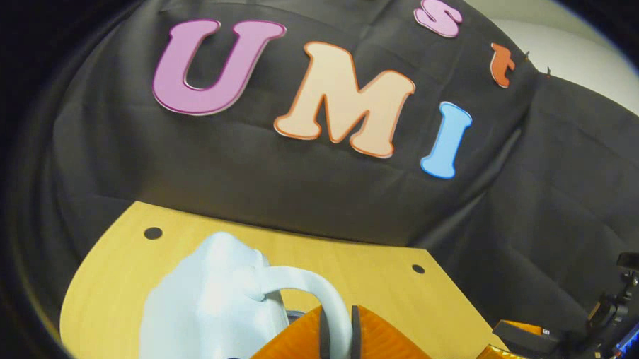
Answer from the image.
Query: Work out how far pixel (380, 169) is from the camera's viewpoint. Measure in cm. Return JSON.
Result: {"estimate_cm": 65.6}
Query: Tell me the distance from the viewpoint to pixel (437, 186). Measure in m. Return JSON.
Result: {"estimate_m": 0.721}
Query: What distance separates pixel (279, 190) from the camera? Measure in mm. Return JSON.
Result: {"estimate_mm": 638}
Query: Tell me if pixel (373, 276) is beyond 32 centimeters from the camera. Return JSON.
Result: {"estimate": true}
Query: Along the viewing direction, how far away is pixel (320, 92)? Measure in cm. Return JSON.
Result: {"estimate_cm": 53.3}
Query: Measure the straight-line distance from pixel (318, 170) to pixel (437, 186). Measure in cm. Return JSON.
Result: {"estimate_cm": 43.1}
